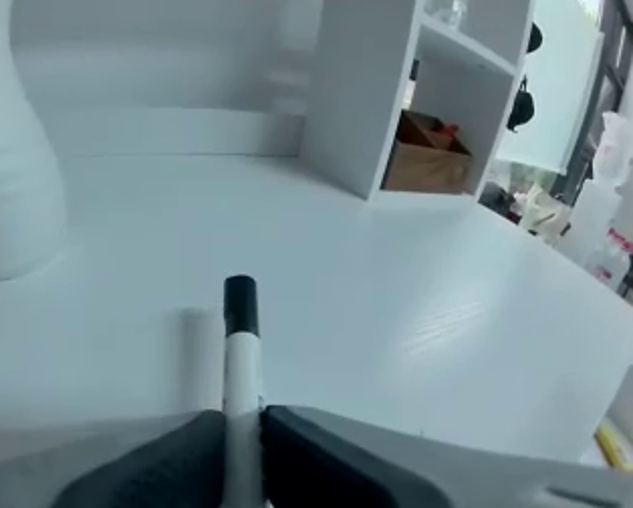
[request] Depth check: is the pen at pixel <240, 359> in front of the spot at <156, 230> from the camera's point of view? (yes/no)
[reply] Yes
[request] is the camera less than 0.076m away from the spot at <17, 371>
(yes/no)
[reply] No
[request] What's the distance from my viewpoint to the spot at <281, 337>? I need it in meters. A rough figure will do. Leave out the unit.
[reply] 0.18
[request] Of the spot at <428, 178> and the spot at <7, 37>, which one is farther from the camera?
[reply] spot at <428, 178>
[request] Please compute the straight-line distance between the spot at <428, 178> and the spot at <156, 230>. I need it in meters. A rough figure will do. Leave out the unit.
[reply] 0.42
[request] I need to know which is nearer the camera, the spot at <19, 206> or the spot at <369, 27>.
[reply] spot at <19, 206>
